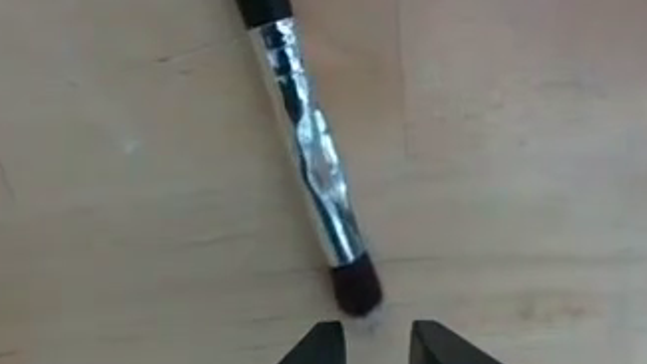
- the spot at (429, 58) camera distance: 0.109m
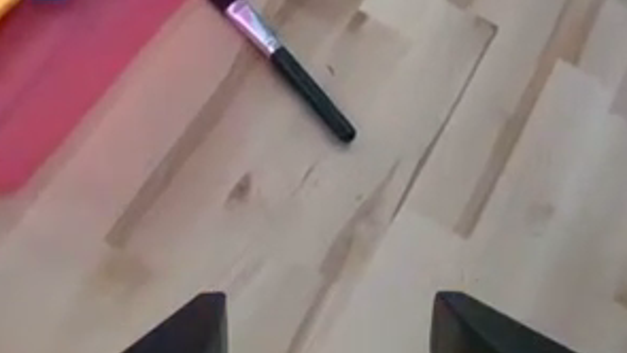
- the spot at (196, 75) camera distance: 0.424m
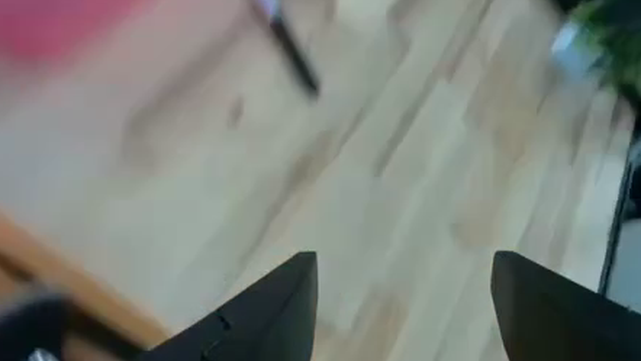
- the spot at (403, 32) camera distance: 0.478m
